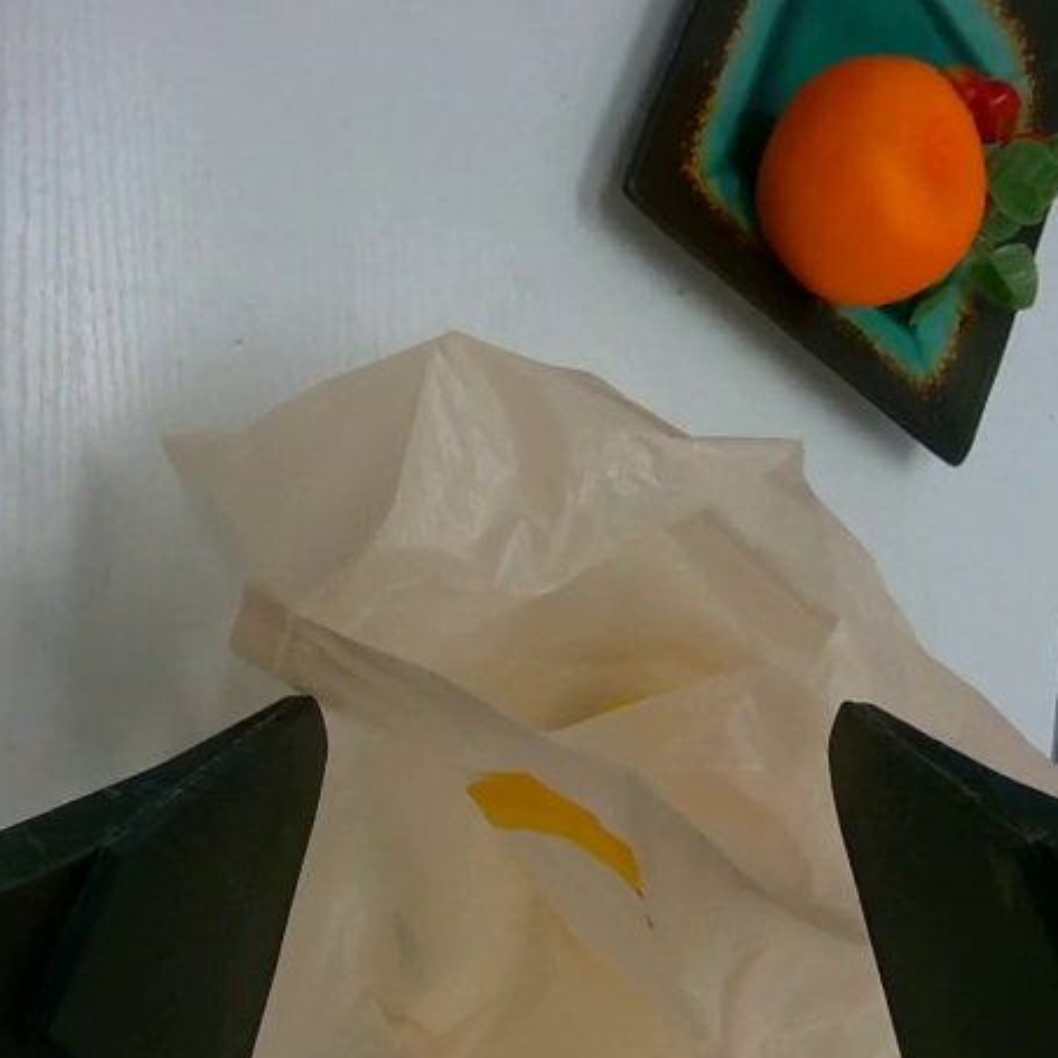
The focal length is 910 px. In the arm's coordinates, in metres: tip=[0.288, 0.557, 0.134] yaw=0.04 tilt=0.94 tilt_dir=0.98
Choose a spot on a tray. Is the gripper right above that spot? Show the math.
Tray: pixel (654, 176)
Where the gripper would land: (298, 602)
Error right in the picture ≈ 0.107 m
Error up in the picture ≈ 0.120 m
Picture right, in the arm's axes = (cos(yaw), sin(yaw)) = (cos(0.04), sin(0.04)) = (0.999, 0.040)
Picture up, in the arm's axes = (-sin(yaw), cos(yaw)) = (-0.040, 0.999)
Move = error right × picture right + error up × picture up = 0.107 × (0.999, 0.040) + 0.120 × (-0.040, 0.999) = (0.102, 0.124) m
Goal = tip + move = (0.288, 0.557) + (0.102, 0.124) = (0.390, 0.681) m
Length of the move = √(0.102² + 0.124²) = 0.161 m
Lined up (within 0.02 m)? 0.161 ≥ 0.02, so no
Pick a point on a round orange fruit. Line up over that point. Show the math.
Round orange fruit: pixel (871, 179)
Where the gripper would land: (298, 602)
Error right in the picture ≈ 0.158 m
Error up in the picture ≈ 0.119 m
Picture right, in the arm's axes = (cos(yaw), sin(yaw)) = (cos(0.04), sin(0.04)) = (0.999, 0.040)
Picture up, in the arm's axes = (-sin(yaw), cos(yaw)) = (-0.040, 0.999)
Move = error right × picture right + error up × picture up = 0.158 × (0.999, 0.040) + 0.119 × (-0.040, 0.999) = (0.153, 0.125) m
Goal = tip + move = (0.288, 0.557) + (0.153, 0.125) = (0.441, 0.682) m
Length of the move = √(0.153² + 0.125²) = 0.198 m
Lined up before moving (within 0.02 m)? 0.198 ≥ 0.02, so no
